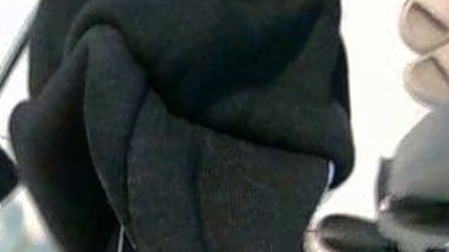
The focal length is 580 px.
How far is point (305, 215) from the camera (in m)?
0.089
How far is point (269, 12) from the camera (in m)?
0.105
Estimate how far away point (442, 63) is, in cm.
99.1
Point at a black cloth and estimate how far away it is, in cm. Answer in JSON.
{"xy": [183, 121], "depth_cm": 9.3}
